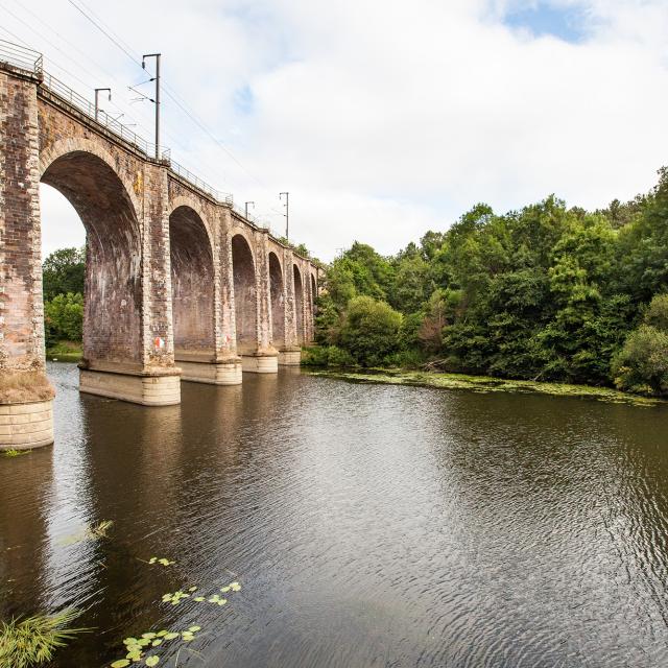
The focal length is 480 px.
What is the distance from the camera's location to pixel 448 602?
6.73 metres

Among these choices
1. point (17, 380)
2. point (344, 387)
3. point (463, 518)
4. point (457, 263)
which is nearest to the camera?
point (463, 518)

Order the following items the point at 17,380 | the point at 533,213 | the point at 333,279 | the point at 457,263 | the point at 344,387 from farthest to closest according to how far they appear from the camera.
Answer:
the point at 333,279, the point at 457,263, the point at 533,213, the point at 344,387, the point at 17,380

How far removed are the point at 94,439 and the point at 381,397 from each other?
1519 cm

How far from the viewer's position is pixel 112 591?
677 cm

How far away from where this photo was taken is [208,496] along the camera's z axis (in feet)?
35.2

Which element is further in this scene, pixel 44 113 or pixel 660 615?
pixel 44 113

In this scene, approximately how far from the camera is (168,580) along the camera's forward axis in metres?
7.11

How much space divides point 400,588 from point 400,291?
169ft

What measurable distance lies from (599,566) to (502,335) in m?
27.9

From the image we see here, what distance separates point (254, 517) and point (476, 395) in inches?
780

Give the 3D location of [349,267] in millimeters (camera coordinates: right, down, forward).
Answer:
(2039, -8930, 64875)

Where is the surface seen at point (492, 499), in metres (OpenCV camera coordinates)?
(3.55, 3.71, 10.80)

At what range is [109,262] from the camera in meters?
23.9

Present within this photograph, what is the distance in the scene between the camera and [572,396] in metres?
26.5

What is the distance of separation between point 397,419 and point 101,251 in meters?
16.6

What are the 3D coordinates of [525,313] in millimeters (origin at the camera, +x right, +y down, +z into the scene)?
(13711, -1457, 34469)

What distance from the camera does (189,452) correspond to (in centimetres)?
1450

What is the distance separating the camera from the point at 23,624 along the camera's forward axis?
19.3ft

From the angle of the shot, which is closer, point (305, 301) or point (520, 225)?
point (520, 225)

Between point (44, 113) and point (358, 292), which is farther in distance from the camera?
point (358, 292)

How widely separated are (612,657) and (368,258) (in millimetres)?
68624

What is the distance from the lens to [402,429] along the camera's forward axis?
18.2 metres
